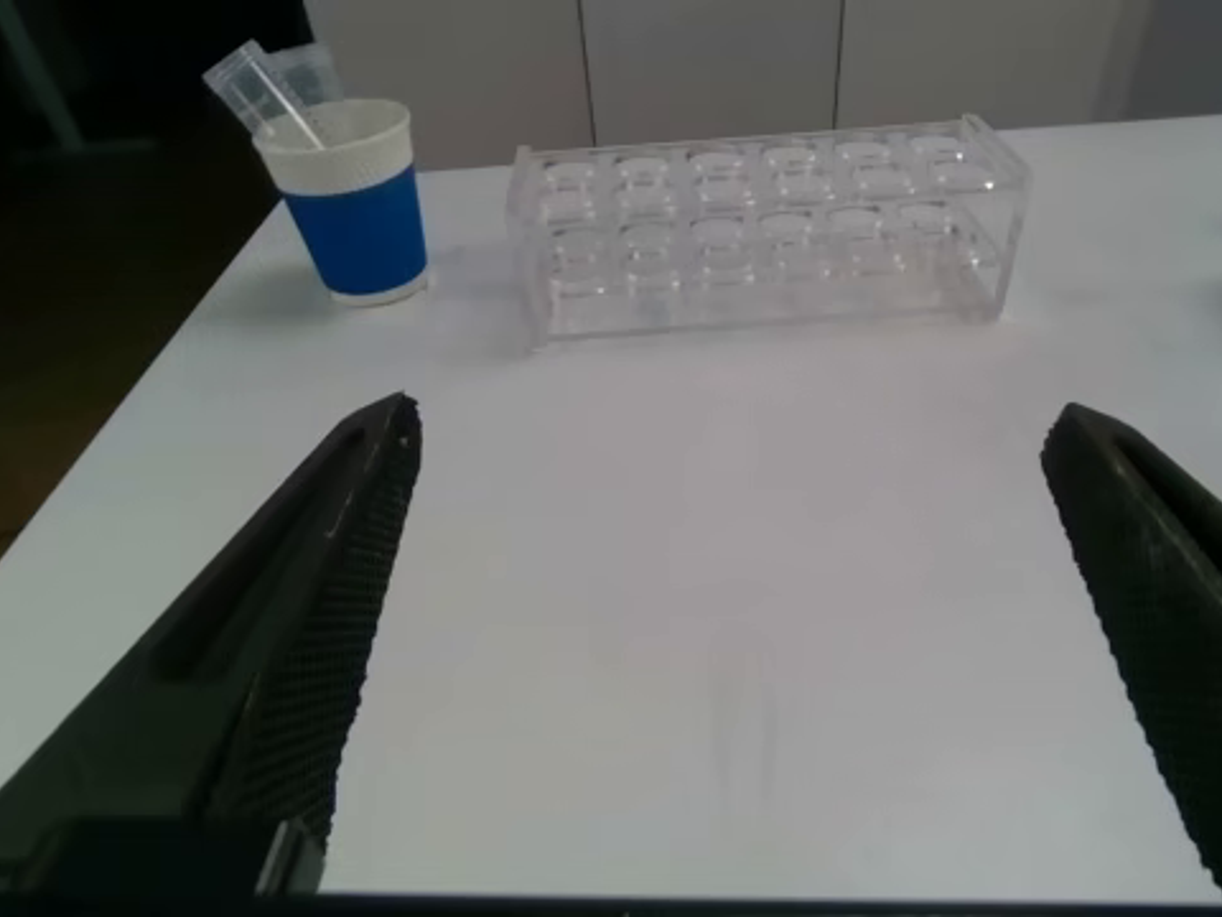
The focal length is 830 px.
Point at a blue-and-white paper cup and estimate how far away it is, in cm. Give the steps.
Location: (344, 182)
Edge pixels: (328, 102), (354, 304)
Size in the image = √((354 - 328)² + (304 - 102)²) = 204 px
Actual size ≈ 10.7 cm
Depth = focal length · actual size / size in the image = 830 · 10.7 / 204 = 43.5 cm
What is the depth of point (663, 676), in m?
0.265
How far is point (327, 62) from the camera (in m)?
0.423
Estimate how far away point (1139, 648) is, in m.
0.094
